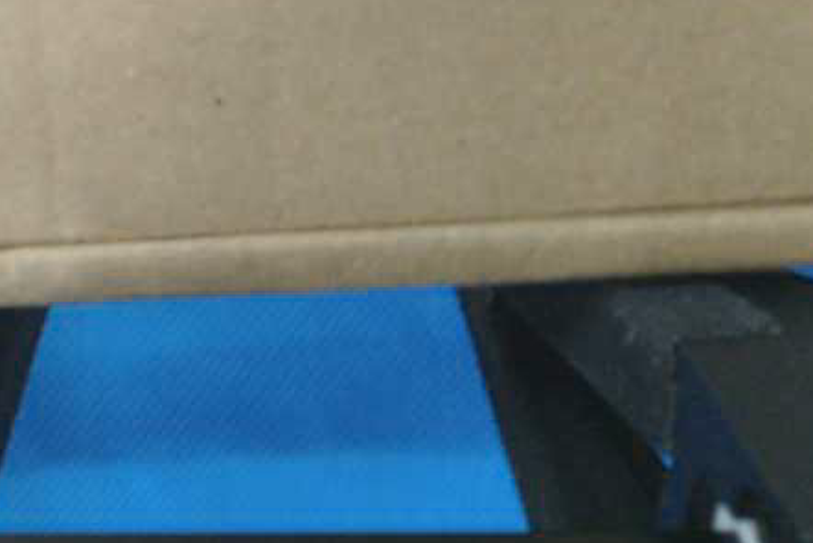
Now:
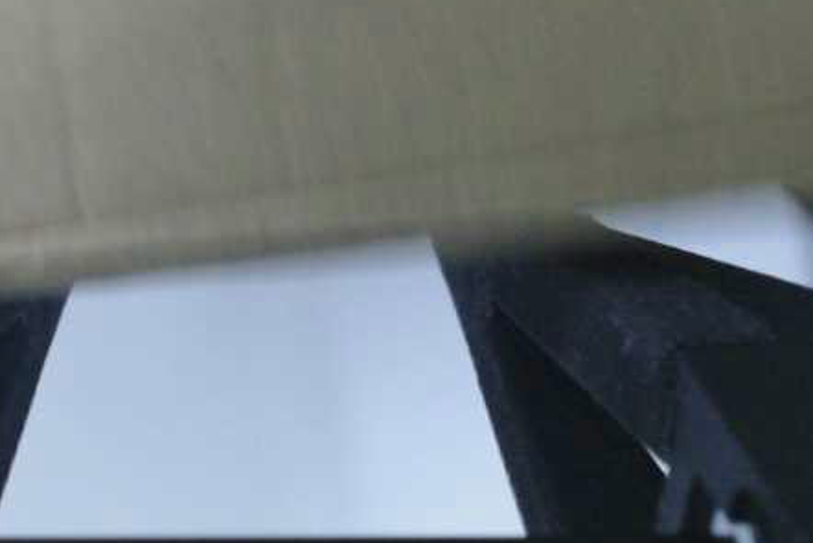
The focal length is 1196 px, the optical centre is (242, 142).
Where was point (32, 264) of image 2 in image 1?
moved
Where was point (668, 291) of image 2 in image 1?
on the gripper
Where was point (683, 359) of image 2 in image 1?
on the gripper
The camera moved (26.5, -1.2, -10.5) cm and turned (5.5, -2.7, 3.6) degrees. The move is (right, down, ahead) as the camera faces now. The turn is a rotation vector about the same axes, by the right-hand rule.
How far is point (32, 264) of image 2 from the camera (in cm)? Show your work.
Same point in image 1: it moved, so can't triangulate
Depth ≈ 9.6 cm
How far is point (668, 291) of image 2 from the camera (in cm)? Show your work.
Same point in image 1: it moves with the camera, so can't triangulate
Depth ≈ 9.8 cm
